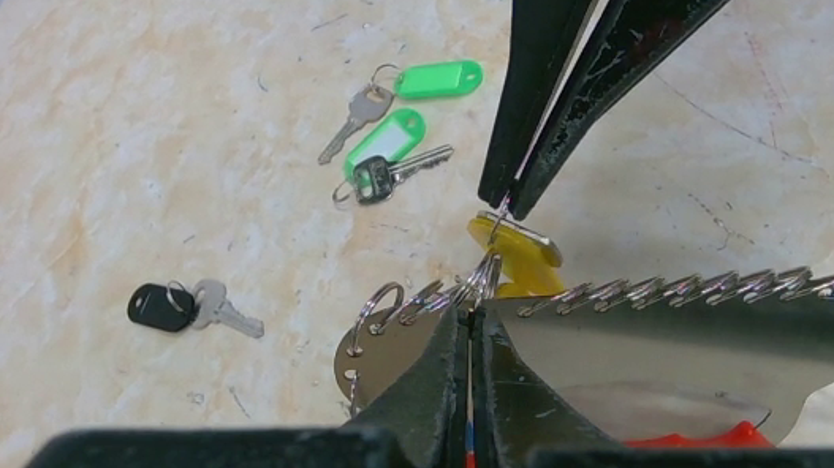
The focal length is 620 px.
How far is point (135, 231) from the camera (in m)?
0.35
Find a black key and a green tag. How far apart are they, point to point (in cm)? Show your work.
Black key: at (151, 309), depth ≈ 31.8 cm
Green tag: at (439, 79), depth ≈ 31.7 cm
Offset across the image ≈ 19.0 cm
Depth offset = 31.8 - 31.7 = 0.1 cm
Straight-line distance = sqrt(offset across the image^2 + depth offset^2) = sqrt(19.0^2 + 0.1^2) = 19.0 cm
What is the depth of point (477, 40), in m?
0.33
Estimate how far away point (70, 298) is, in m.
0.35
